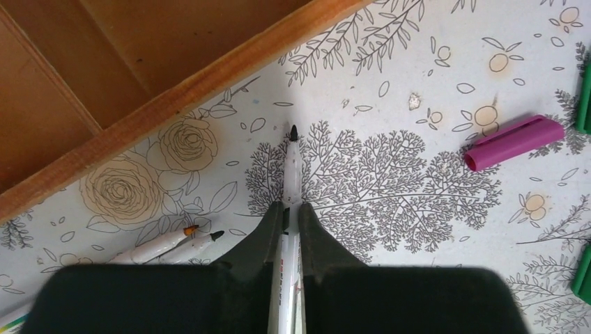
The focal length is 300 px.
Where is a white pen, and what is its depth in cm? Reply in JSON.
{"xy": [138, 255], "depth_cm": 14.7}
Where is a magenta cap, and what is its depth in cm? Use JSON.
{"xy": [534, 132], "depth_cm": 13.7}
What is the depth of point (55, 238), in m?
0.150
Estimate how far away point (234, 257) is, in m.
0.080
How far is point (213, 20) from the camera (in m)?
0.120
